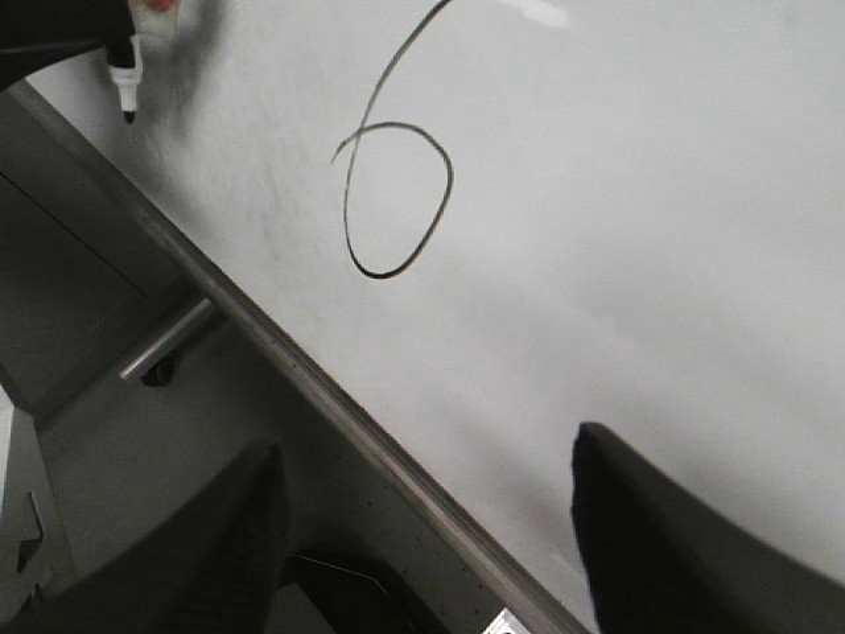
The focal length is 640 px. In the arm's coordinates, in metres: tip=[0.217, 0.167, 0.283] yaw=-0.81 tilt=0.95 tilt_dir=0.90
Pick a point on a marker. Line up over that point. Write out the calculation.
Marker: at (124, 52)
Going straight down, the gripper lands at: (513, 609)
Offset right in the picture ~ -0.139 m
Offset up in the picture ~ 0.217 m
Picture right, in the arm's axes = (cos(yaw), sin(yaw)) = (cos(-0.81), sin(-0.81)) = (0.689, -0.724)
Picture up, in the arm's axes = (-sin(yaw), cos(yaw)) = (0.724, 0.689)
Move = offset right * picture right + offset up * picture up = -0.139 * (0.689, -0.724) + 0.217 * (0.724, 0.689) = (0.061, 0.250) m
New position = tip + move = (0.217, 0.167) + (0.061, 0.250) = (0.278, 0.417) m
Distance to move = sqrt(0.061**2 + 0.250**2) = 0.257 m
Lined up already (within 0.02 m)? 0.257 >= 0.02, so no
